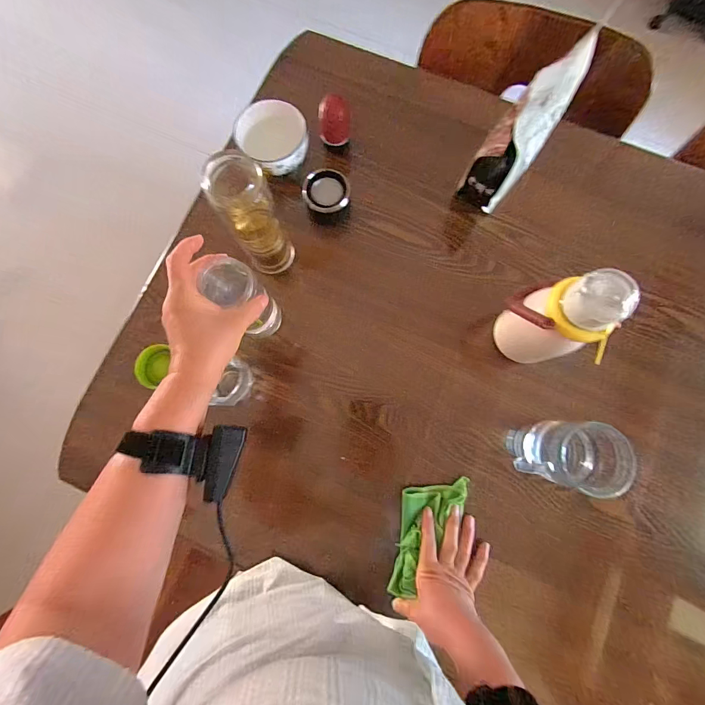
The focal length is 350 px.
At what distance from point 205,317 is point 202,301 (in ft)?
0.055

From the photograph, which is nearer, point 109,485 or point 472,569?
point 109,485

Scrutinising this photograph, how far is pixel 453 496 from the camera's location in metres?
0.505

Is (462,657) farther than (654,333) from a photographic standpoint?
No

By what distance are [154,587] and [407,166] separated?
2.164 feet

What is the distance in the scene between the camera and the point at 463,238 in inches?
23.40

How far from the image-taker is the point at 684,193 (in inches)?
21.04

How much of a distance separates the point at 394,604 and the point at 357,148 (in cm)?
72.1

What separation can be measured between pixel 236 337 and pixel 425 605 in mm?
404

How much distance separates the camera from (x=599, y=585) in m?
0.527

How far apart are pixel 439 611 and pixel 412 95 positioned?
750mm

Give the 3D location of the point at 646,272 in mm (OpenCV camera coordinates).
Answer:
(494, -137, 577)

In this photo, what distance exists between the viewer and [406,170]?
0.603m

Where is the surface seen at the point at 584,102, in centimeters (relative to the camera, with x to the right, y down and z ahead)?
(43.1, -46.8, 63.1)

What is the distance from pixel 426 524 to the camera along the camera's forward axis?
495mm

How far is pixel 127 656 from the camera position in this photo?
0.267 meters

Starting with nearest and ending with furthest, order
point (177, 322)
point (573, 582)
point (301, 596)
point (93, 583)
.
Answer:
point (93, 583), point (177, 322), point (301, 596), point (573, 582)

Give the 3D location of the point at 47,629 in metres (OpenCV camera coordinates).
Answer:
(-0.197, 0.178, 0.230)

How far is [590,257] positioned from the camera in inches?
24.11

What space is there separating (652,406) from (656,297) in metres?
0.193

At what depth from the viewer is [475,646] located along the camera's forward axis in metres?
0.387

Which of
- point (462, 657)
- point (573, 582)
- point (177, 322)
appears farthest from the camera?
point (573, 582)

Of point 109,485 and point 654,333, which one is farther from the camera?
point 654,333
